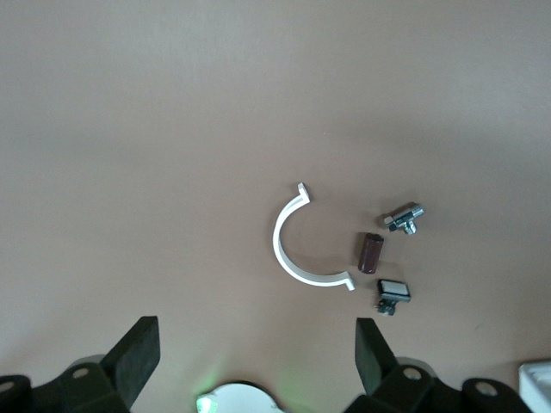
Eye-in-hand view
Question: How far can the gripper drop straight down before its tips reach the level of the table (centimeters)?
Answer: 37.4 cm

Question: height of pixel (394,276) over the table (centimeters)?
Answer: 0.0 cm

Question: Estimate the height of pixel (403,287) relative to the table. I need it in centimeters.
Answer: 1.7 cm

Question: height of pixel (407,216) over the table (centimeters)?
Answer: 1.5 cm

